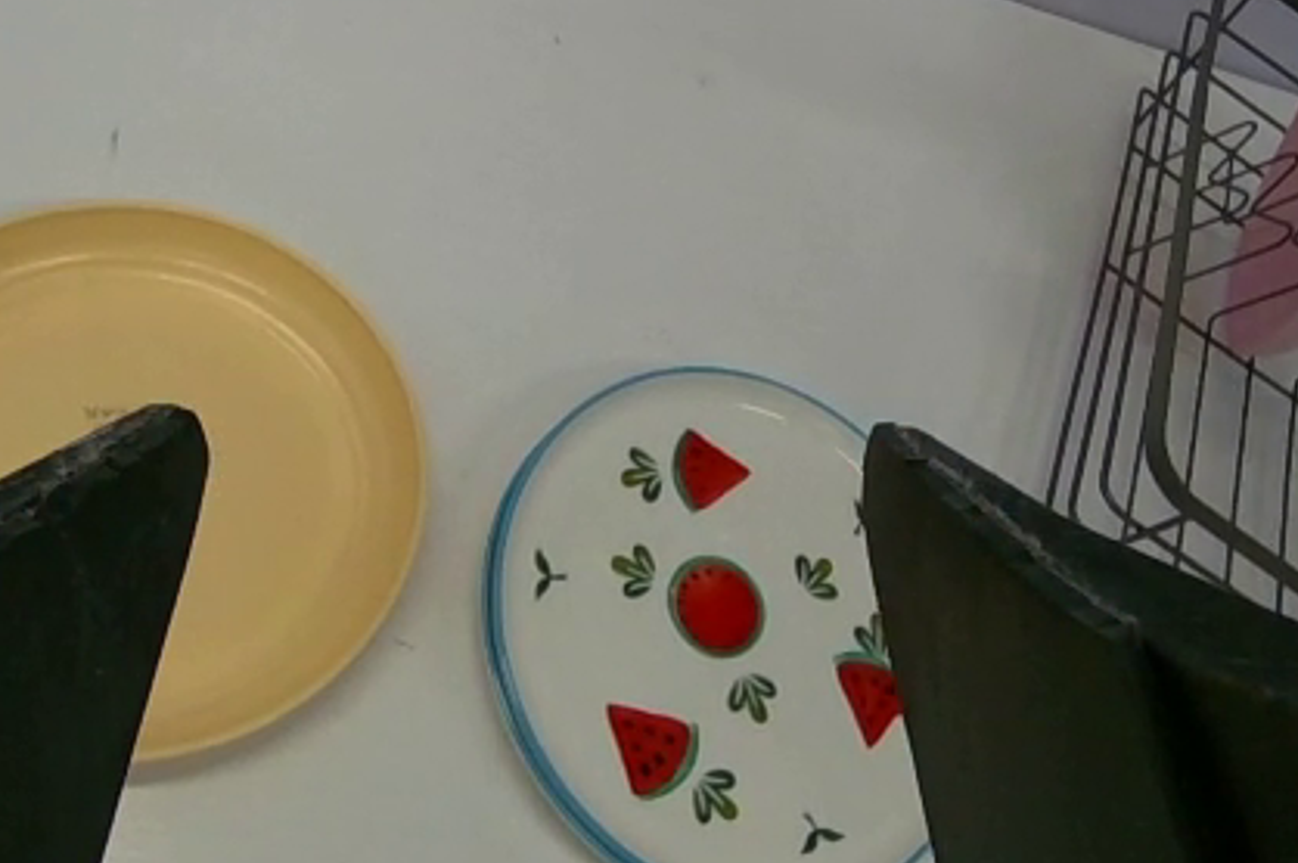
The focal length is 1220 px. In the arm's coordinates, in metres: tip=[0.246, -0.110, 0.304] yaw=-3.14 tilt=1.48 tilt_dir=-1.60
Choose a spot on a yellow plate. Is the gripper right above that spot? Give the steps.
Yellow plate: at (60, 321)
Spot straight below the gripper: (177, 844)
Gap right in the image ~ -0.074 m
Gap up in the image ~ 0.168 m
Image right, in the arm's axes = (cos(yaw), sin(yaw)) = (cos(-3.14), sin(-3.14)) = (-1.000, -0.002)
Image up, in the arm's axes = (-sin(yaw), cos(yaw)) = (0.002, -1.000)
Move = gap right * image right + gap up * image up = -0.074 * (-1.000, -0.002) + 0.168 * (0.002, -1.000) = (0.074, -0.168) m
Target = tip + move = (0.246, -0.110) + (0.074, -0.168) = (0.320, -0.278) m
Length of the move = sqrt(0.074**2 + (-0.168)**2) = 0.184 m
Lined up (within 0.02 m)? 0.184 >= 0.02, so no
